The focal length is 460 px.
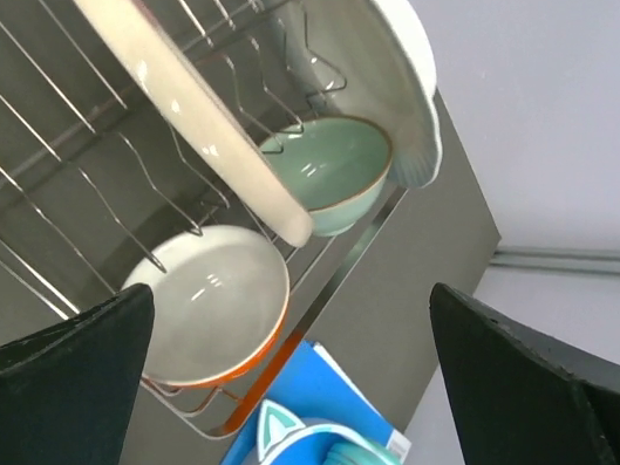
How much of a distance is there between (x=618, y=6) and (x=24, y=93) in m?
0.534

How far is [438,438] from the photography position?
1.990 ft

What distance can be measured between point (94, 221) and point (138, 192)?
0.040 m

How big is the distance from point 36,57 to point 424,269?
48.9 centimetres

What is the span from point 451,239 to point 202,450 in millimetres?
436

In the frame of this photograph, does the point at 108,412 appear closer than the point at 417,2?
Yes

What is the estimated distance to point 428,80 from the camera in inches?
11.55

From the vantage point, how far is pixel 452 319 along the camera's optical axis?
12.9 centimetres

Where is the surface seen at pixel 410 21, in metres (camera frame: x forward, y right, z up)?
(0.273, 0.060, 0.126)

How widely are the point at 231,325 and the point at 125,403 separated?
172 mm

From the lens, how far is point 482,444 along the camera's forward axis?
109 millimetres

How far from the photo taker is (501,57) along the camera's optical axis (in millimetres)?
554

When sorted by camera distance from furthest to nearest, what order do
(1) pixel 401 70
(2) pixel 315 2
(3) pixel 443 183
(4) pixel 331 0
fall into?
(3) pixel 443 183 > (2) pixel 315 2 > (4) pixel 331 0 > (1) pixel 401 70

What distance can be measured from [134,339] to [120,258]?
0.768 feet

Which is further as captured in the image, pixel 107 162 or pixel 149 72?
pixel 107 162

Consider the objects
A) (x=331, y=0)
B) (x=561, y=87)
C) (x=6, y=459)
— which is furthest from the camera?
(x=561, y=87)

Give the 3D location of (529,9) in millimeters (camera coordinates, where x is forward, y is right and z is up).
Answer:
(499, 240, 244)

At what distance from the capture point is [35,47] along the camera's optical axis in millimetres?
302

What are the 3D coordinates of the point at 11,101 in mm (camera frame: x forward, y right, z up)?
(293, -195, 86)

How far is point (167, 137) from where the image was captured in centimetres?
36.7

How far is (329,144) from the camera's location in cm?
39.1

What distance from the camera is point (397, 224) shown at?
57.3cm

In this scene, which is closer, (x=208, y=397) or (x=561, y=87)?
(x=208, y=397)
